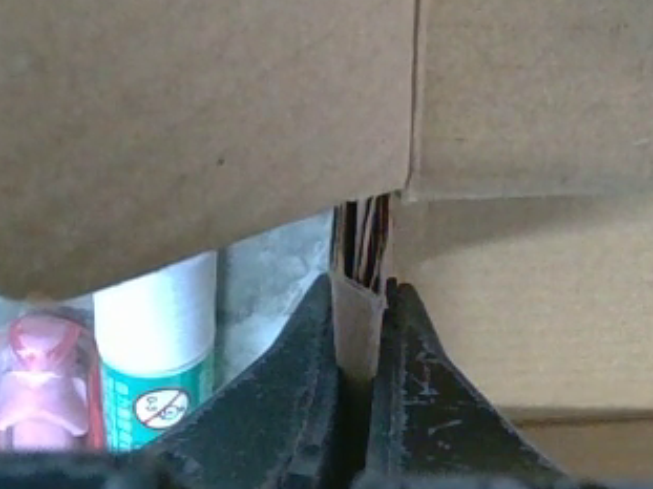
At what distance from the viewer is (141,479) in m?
0.036

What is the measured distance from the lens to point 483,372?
179 mm

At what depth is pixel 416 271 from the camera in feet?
0.530

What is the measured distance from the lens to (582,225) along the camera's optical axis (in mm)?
155

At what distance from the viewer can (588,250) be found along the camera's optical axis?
15.9 centimetres

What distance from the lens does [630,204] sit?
0.500ft

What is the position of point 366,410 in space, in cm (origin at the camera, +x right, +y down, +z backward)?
(0.4, 1.7, -9.4)

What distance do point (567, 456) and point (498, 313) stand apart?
0.039 meters

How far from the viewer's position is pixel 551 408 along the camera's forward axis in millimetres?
186

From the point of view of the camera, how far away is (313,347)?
11.0cm

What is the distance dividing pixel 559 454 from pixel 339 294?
0.265 ft

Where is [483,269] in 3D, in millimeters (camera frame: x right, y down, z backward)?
(29, 4, -162)

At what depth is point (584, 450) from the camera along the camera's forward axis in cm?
18.6

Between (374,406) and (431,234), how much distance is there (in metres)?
0.066

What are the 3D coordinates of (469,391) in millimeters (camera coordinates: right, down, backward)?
(15, 15, -96)

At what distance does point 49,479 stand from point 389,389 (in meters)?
0.063
